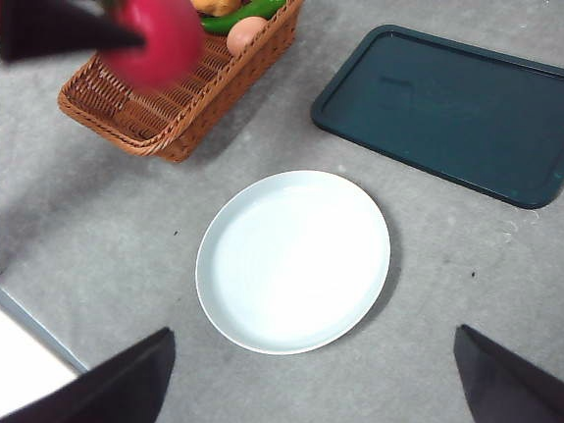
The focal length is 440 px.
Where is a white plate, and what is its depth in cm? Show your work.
Location: (292, 262)
Edge pixels: (222, 333), (363, 191)
Size in the image = √((363 − 222)² + (333 − 191)²) = 200 px
Physical size ≈ 18.3 cm
Depth = focal length × physical size / size in the image = 440 × 18.3 / 200 = 40.3 cm
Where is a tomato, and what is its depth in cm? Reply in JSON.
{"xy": [168, 24], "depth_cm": 28.2}
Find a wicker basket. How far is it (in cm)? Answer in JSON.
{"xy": [137, 115], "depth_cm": 55.7}
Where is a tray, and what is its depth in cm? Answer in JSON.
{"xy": [497, 123], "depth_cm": 43.5}
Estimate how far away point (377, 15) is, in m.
0.551
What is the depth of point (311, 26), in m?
0.569
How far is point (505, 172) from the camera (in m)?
0.409
